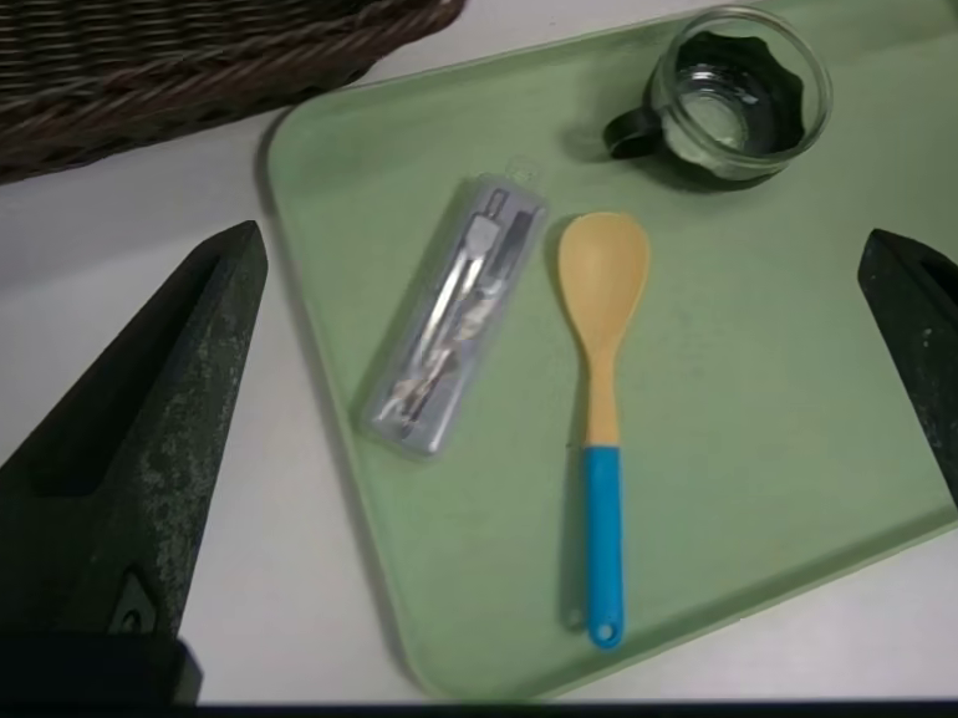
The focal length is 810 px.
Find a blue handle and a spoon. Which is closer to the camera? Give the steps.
Blue handle: at (604, 473), depth ≈ 32.6 cm
Spoon: at (604, 255), depth ≈ 36.1 cm
Comparison: 32.6 < 36.1
Closer: blue handle
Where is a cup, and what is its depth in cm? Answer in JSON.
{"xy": [735, 81], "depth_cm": 39.0}
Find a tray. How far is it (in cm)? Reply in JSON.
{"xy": [780, 473], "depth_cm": 35.1}
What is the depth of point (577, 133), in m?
0.39
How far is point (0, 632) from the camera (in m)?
0.06
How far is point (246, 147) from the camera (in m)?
0.36
